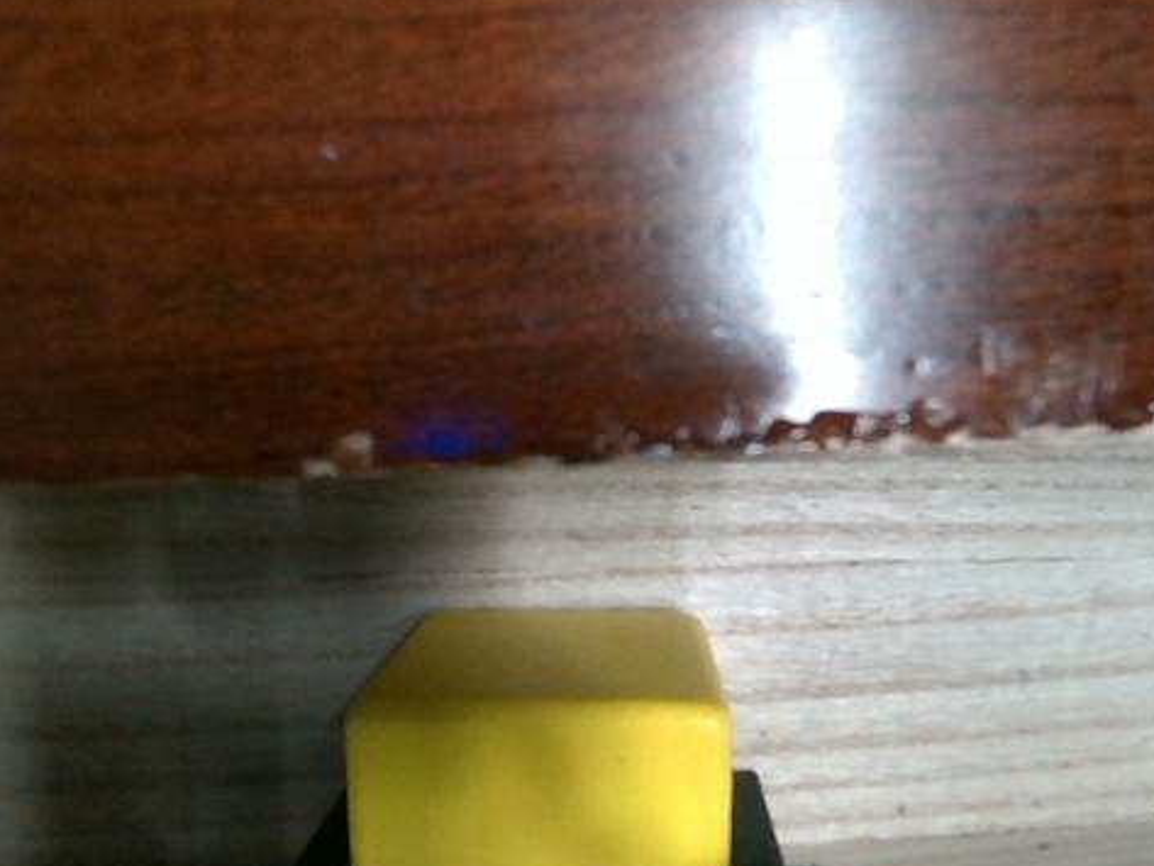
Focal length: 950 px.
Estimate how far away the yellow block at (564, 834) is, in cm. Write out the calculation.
Actual size ≈ 4.8 cm
Opposite edges: (352, 834), (728, 834)
Size in the image = 728 - 352 = 376 px
Depth = focal length · actual size / size in the image = 950 · 4.8 / 376 = 12.1 cm
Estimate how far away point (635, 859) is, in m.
0.122
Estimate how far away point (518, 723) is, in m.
0.120
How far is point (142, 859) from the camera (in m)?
0.164
